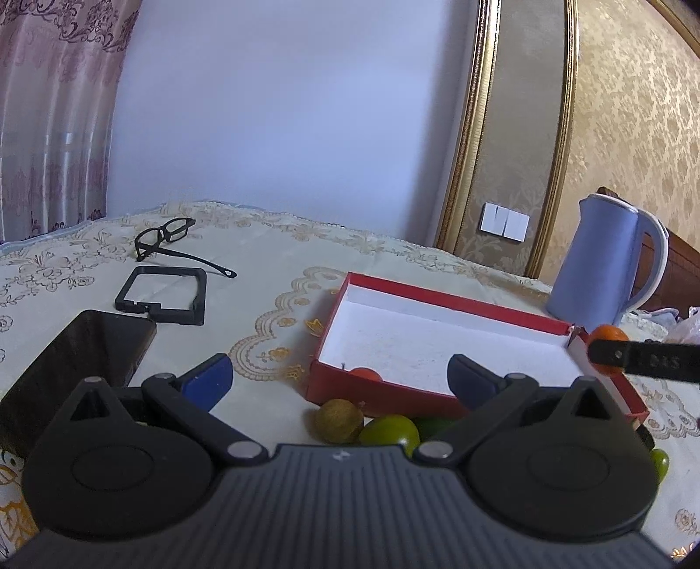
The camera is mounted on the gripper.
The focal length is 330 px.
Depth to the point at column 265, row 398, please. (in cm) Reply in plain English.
The point at column 265, row 398 appears at a camera distance of 20.4 cm.

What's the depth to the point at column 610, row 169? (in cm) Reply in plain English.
The depth of the point at column 610, row 169 is 90.1 cm.

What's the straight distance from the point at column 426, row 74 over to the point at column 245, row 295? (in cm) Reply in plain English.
The segment joining the point at column 426, row 74 and the point at column 245, row 295 has a length of 94.0 cm.

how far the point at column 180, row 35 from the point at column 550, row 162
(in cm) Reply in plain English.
Going straight from the point at column 180, row 35 to the point at column 550, row 162 covers 135.4 cm.

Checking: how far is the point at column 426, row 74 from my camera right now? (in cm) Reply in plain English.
The distance from the camera to the point at column 426, row 74 comes out to 88.0 cm.

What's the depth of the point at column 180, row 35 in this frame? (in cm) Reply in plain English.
The scene depth at the point at column 180, row 35 is 81.6 cm.

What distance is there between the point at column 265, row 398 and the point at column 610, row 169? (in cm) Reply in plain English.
A string stretched from the point at column 265, row 398 to the point at column 610, row 169 would measure 140.8 cm.

